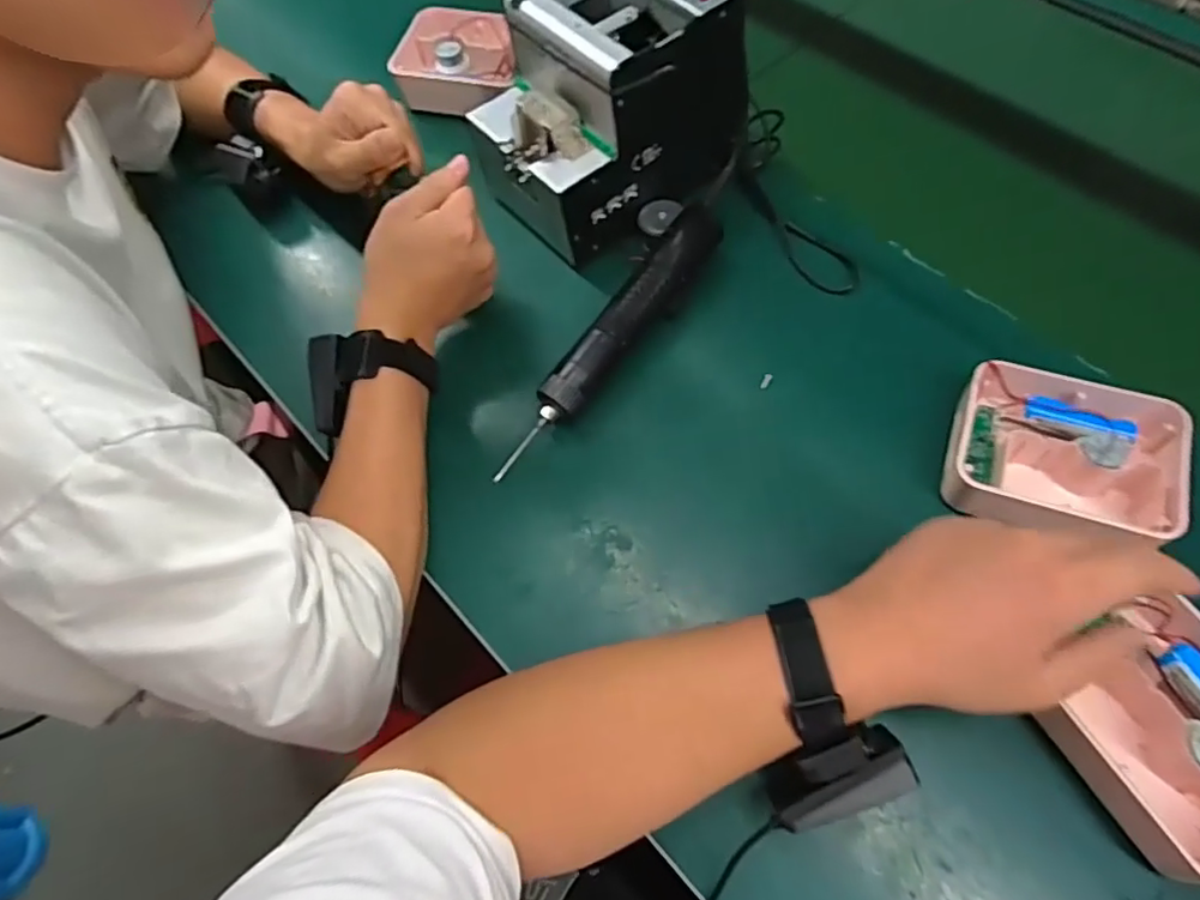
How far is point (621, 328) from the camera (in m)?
0.481
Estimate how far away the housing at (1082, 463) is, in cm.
43.7
